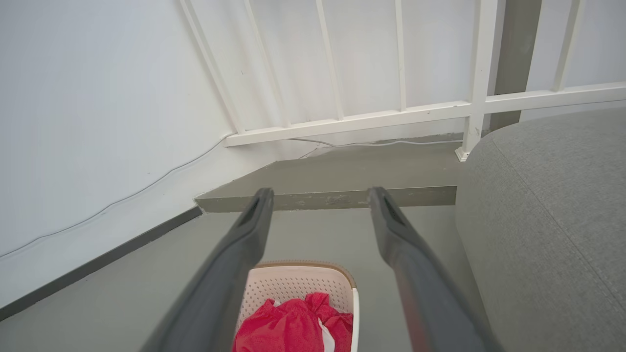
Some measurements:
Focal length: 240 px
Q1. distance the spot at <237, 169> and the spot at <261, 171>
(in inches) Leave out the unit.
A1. 4.0

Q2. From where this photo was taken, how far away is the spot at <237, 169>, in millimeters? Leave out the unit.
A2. 1002

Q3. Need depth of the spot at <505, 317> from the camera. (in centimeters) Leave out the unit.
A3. 29.7

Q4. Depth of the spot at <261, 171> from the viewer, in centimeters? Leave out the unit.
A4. 102.1

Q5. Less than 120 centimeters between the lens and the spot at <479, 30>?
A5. yes

